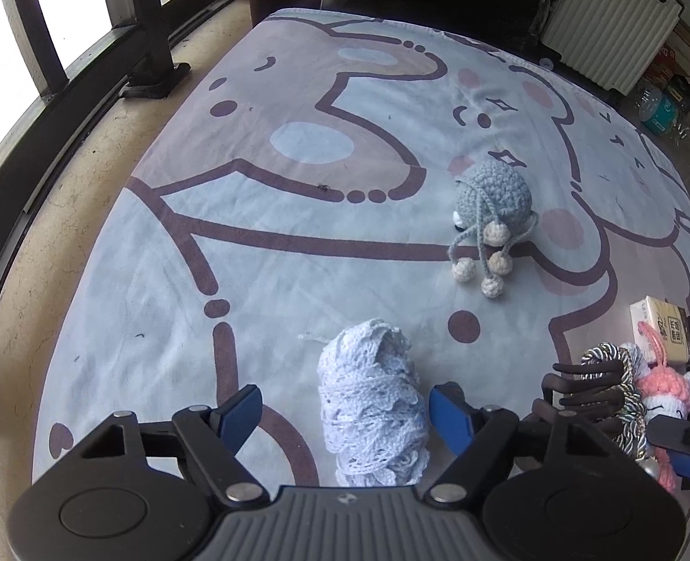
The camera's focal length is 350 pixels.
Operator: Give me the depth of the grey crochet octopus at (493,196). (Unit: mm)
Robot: Around 189 mm.
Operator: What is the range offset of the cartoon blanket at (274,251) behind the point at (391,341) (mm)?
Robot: Around 50 mm.
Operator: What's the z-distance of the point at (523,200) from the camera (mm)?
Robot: Around 187 mm.
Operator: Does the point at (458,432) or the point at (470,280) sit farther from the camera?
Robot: The point at (470,280).
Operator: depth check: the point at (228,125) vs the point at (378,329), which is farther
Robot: The point at (228,125).
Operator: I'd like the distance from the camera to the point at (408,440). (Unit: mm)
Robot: Around 130 mm.
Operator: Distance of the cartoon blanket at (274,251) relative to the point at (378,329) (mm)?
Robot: Around 89 mm.
